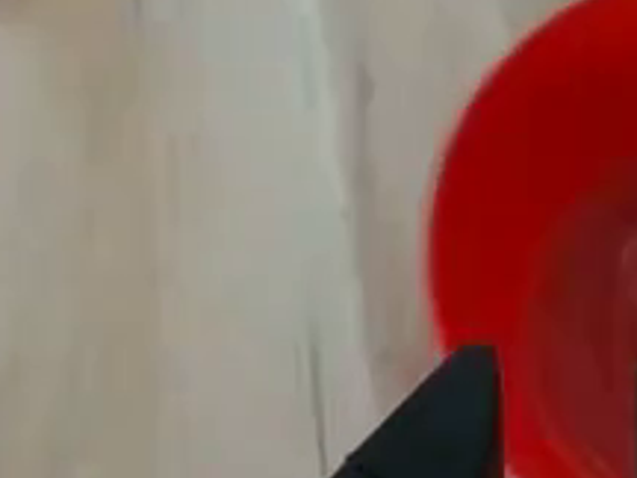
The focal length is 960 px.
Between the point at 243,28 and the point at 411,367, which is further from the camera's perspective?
the point at 243,28

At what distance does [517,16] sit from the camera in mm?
229

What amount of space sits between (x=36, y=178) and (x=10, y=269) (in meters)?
0.023

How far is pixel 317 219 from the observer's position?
0.214m

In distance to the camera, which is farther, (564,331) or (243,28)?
(243,28)

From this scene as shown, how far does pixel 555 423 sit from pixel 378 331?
0.136 ft

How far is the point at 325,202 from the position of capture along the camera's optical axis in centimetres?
21.6

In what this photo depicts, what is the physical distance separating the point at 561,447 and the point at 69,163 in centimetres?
12.9

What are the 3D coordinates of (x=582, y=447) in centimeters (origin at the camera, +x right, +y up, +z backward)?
(5.1, -4.0, -17.7)

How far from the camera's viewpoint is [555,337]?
189mm

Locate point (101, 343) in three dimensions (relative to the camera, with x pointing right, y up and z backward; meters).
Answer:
(-0.044, -0.022, -0.210)

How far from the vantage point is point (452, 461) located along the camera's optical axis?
0.076 m

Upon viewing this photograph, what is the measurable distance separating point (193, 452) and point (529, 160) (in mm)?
88

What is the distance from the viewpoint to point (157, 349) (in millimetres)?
207

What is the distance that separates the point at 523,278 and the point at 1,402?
4.29 inches

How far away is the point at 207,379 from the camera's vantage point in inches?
7.96

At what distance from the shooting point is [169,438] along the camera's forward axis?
19.8 centimetres

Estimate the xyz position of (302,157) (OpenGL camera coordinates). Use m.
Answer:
(-0.003, 0.018, -0.222)

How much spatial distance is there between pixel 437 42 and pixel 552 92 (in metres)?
0.056

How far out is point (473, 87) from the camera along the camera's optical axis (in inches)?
8.76
